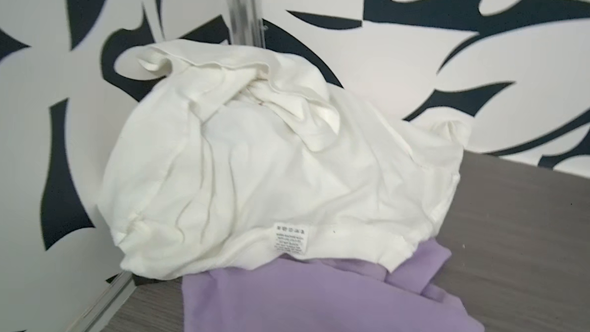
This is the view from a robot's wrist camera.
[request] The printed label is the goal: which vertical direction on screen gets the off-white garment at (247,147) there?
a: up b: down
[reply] b
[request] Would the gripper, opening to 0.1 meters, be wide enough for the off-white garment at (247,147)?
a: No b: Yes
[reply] a
